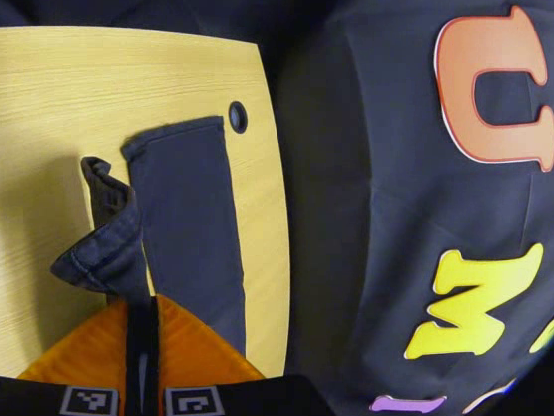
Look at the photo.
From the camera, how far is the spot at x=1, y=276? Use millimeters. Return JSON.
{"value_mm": 175}
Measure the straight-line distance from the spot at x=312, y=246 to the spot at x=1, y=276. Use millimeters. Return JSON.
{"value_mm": 601}
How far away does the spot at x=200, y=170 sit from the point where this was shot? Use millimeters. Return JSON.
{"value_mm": 395}
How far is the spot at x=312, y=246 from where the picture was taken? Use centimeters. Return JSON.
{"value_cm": 70.4}
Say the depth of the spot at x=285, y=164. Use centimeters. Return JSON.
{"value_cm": 65.8}
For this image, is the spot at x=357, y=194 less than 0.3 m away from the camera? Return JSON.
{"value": false}
